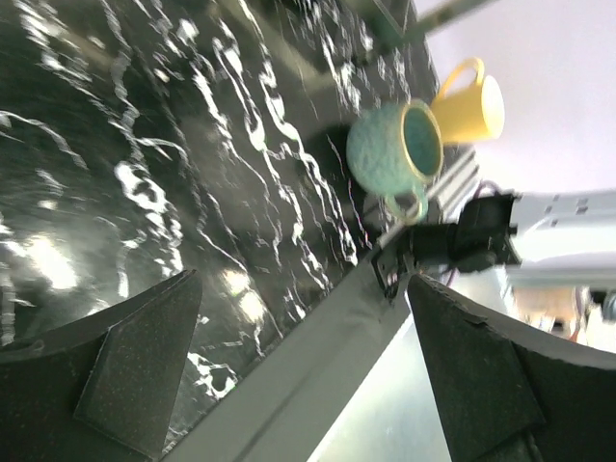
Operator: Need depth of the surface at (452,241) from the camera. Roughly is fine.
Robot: I'd say 47 cm.
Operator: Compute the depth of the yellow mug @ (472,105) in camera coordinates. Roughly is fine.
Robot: Close to 53 cm.
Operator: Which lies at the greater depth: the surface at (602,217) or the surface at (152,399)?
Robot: It would be the surface at (602,217).
